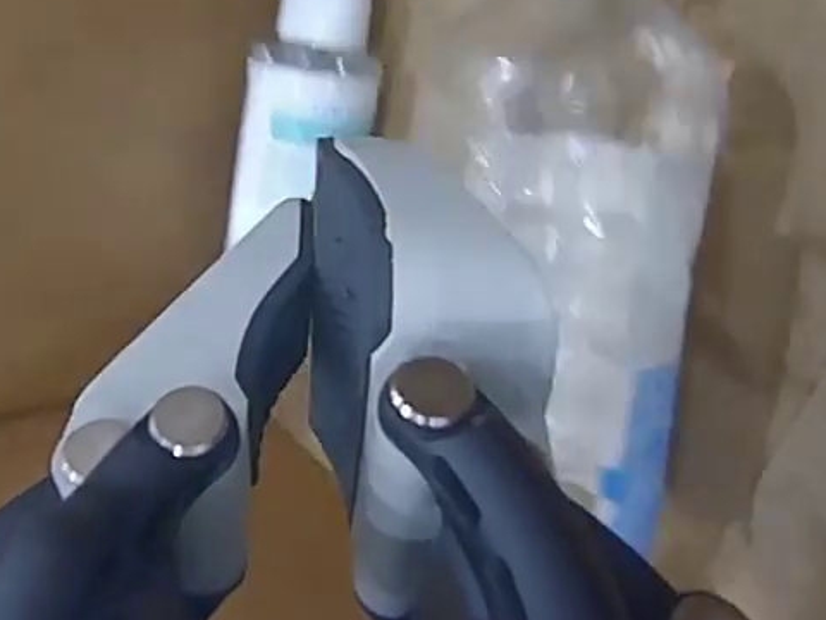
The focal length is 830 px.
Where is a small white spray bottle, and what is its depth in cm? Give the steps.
Position in the image: (315, 81)
Opposite edges: (250, 58), (378, 75)
Size in the image = sqrt((378 - 250)**2 + (75 - 58)**2) = 129 px
True size ~ 3.7 cm
Depth = focal length * true size / size in the image = 830 * 3.7 / 129 = 23.8 cm
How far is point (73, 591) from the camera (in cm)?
6.9
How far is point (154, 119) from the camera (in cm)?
24.6
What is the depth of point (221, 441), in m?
0.09
